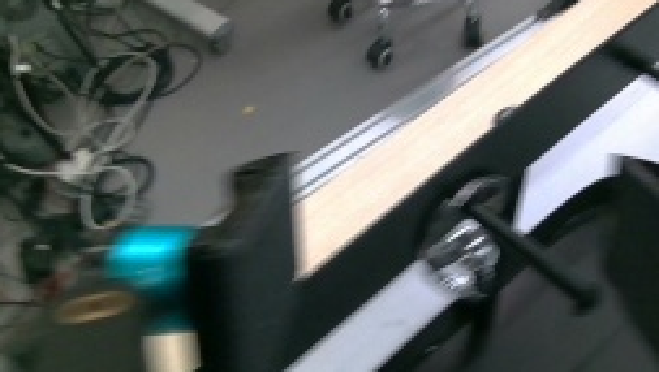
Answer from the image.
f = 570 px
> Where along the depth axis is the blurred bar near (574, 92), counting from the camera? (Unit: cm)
Looks like 14.4 centimetres.
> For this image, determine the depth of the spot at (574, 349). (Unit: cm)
Close to 28.0 centimetres.
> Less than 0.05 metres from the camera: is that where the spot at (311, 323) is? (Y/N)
N
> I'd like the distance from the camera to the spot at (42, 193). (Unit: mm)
Approximately 1368 millimetres.
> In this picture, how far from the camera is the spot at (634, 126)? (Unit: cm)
Approximately 34.9 centimetres.
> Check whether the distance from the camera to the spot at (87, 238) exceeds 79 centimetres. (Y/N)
Y
